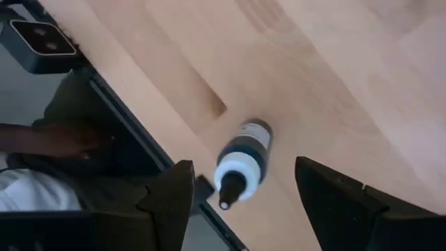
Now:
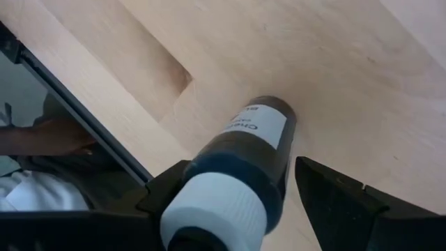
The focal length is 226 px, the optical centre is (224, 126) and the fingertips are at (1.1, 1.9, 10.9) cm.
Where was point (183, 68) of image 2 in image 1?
[222, 103]
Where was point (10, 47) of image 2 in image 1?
[85, 71]
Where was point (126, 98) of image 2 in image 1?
[173, 117]
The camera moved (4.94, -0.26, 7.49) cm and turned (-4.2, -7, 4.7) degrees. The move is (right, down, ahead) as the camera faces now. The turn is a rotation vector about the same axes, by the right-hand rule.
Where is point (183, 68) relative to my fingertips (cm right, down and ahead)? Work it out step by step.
Match in image 1: (222, 103)
Lens distortion: small
With the camera's turn undone = (222, 103) rotated by (4.2, 7, -4.7) degrees = (247, 85)
Shift in x = 247 - 183 = 64 px
Pixels from centre = 247 - 224 = 23 px
Depth = (focal length · move right - pixels from centre · move ahead) / shift = (226 · 4.94 - 23 · 7.49) / 64 = (1116.44 - 172.27) / 64 = 944.17 / 64 = 14.8 cm
Right of the camera = (x - centre x) · depth / focal length = (183 - 224) · 14.8 / 226 = -2.7 cm
Down from the camera = (y - centre y) · depth / focal length = (68 - 126) · 14.8 / 226 = -3.8 cm
Offset = (right, down, depth) - fingertips = (-2.7, -3.8, 14.8) - (1.1, 1.9, 10.9) = (-3.8, -5.7, 3.9) cm
If I closed now, would that point be between the fingertips? no
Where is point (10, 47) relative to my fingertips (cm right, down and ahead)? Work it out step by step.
Match in image 1: (85, 71)
Lens distortion: small
With the camera's turn undone = (85, 71) rotated by (4.2, 7, -4.7) degrees = (114, 67)
Shift in x = 114 - 10 = 104 px
Pixels from centre = 114 - 224 = -110 px
Depth = (focal length · move right - pixels from centre · move ahead) / shift = (226 · 4.94 - (-110) · 7.49) / 104 = (1116.44 - (-823.9)) / 104 = 1940.34 / 104 = 18.7 cm
Right of the camera ≈ -17.9 cm
Down from the camera ≈ -6.6 cm
Offset = (right, down, depth) - fingertips = (-17.9, -6.6, 18.7) - (1.1, 1.9, 10.9) = (-19.0, -8.5, 7.8) cm
If I closed now, would that point be between the fingertips? no
